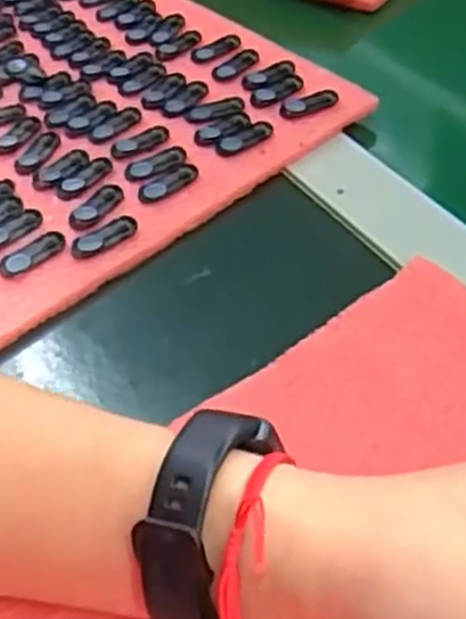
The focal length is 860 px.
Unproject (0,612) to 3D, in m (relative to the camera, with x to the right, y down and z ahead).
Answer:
(-0.071, 0.091, 0.277)

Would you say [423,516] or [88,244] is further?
[88,244]

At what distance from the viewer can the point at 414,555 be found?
0.683 ft

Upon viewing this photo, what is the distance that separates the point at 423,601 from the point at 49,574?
0.103 metres

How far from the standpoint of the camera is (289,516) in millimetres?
221

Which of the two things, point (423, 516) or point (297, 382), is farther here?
point (297, 382)

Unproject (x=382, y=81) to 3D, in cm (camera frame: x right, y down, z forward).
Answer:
(14.7, -22.5, 82.8)

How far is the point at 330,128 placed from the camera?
1.412ft

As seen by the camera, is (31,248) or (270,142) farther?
(270,142)

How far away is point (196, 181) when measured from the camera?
0.407m

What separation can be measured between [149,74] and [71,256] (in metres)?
0.145

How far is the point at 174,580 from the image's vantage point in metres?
0.230

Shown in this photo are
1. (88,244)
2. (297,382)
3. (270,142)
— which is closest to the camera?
(297,382)

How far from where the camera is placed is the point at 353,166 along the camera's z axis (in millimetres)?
417

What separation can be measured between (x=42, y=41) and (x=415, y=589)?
1.343ft

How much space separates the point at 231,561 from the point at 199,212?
0.207 metres

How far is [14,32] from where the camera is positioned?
0.514 metres

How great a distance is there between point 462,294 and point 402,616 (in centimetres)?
16.4

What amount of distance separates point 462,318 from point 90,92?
24.3cm

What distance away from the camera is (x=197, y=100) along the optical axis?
1.486ft

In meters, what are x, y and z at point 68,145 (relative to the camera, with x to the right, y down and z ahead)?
(-0.085, -0.085, 0.438)

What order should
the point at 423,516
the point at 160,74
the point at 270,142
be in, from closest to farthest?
the point at 423,516 → the point at 270,142 → the point at 160,74

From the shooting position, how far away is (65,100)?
18.20 inches
